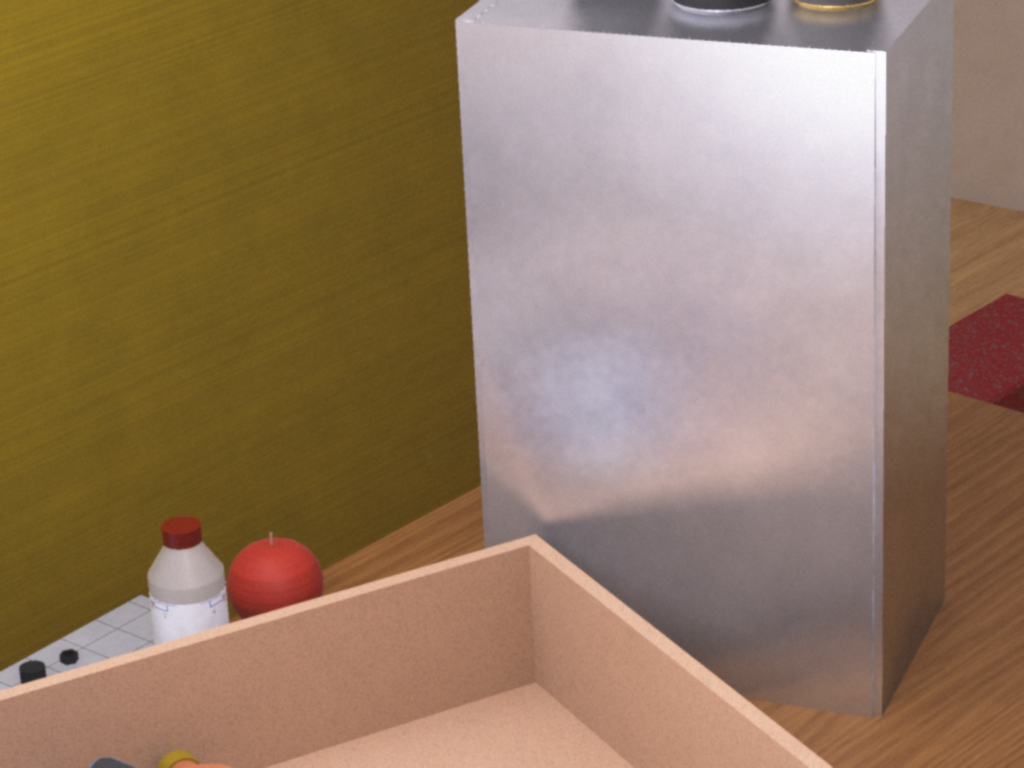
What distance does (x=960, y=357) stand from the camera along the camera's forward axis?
3.215 m

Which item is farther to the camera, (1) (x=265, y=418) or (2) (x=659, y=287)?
(1) (x=265, y=418)

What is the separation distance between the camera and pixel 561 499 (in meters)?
2.232

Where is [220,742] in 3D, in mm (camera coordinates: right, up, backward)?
(-209, -257, -2151)

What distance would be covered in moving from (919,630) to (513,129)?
51.2 cm

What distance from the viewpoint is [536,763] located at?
2166 mm

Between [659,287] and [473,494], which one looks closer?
[659,287]

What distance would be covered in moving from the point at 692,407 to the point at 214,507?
81.9 cm

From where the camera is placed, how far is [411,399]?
3038 mm

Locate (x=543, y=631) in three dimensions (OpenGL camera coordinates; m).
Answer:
(0.023, -0.185, -2.238)

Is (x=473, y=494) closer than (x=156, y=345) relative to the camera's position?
Yes

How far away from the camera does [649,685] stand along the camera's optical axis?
2.101 m

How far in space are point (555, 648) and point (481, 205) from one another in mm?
336

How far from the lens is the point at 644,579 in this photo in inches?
87.91

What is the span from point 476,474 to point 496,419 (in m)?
0.926

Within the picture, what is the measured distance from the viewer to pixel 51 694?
6.787ft

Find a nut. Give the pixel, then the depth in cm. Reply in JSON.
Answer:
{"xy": [69, 657], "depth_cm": 233.2}

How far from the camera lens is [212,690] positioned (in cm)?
213.2
